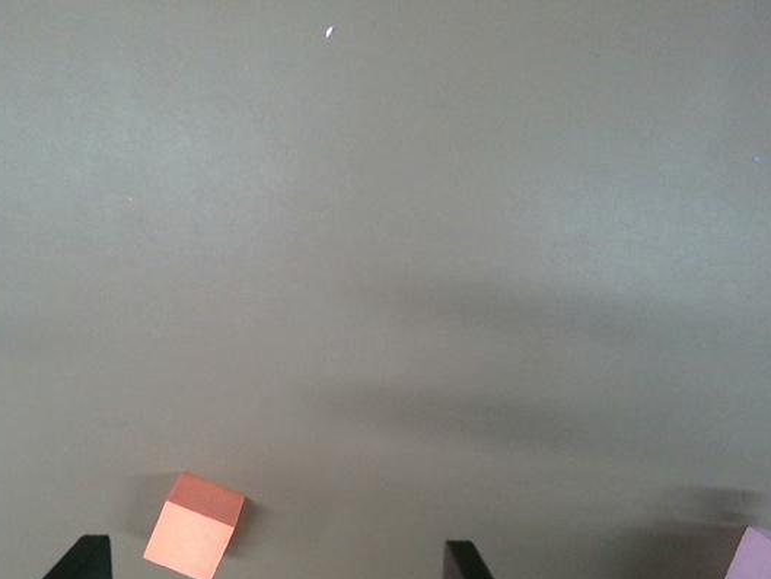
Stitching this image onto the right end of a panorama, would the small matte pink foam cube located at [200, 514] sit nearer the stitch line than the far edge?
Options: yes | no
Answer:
yes
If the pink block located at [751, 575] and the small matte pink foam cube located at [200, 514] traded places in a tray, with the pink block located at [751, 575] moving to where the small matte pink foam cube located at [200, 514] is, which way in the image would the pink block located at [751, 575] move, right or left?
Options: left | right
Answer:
left
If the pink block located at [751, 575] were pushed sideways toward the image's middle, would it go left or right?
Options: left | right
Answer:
left
